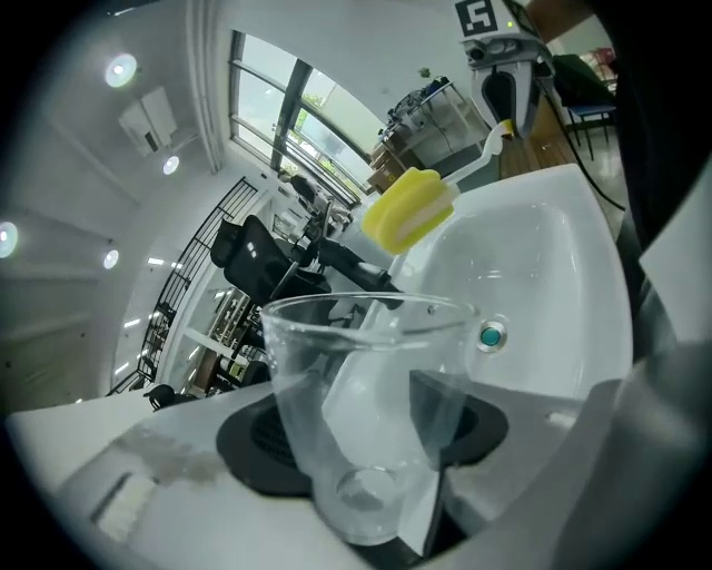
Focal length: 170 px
the drain plug at <490, 334> distance to camera - 0.25m
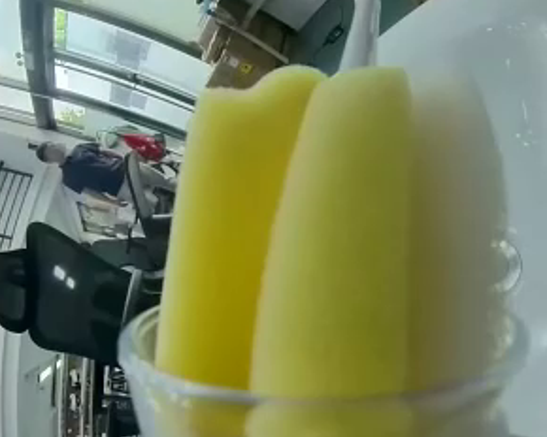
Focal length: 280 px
the spot at <215, 23> distance to camera - 2.05m
